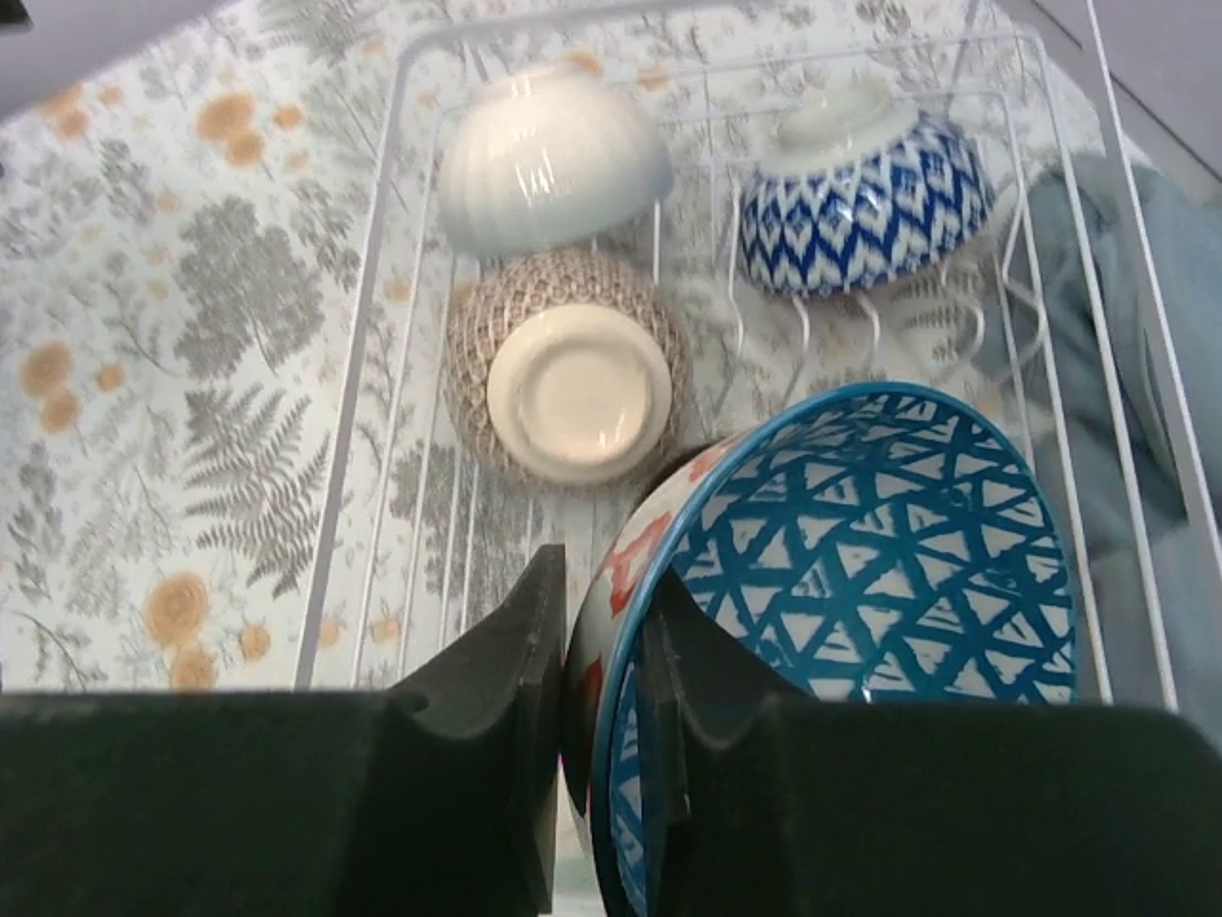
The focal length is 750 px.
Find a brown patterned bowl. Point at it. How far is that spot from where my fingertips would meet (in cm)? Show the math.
Where the fingertips would meet: at (604, 563), depth ≈ 14.9 cm
Brown patterned bowl: at (566, 354), depth ≈ 28.7 cm
Forward = object depth - fingertip depth = 28.7 - 14.9 = 13.8 cm
Right of the fingertips ≈ -1.6 cm
Down from the fingertips ≈ -6.2 cm
Straight-line distance = √(forward² + right² + down²) = √(13.8² + (-1.6)² + (-6.2)²) = 15.2 cm
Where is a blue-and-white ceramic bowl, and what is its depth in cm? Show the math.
Pixel: (871, 190)
Edges: (741, 237), (970, 141)
Apparent size = √((970 - 741)² + (237 - 141)²) = 248 px
Actual size ≈ 10.1 cm
Depth = focal length · actual size / apparent size = 750 · 10.1 / 248 = 30.5 cm
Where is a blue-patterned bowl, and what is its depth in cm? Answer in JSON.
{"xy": [867, 535], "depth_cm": 17.3}
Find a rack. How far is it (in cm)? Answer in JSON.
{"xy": [426, 574], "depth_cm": 39.8}
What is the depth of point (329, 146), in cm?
51.8
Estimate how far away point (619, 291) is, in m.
0.306
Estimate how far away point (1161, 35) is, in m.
0.399
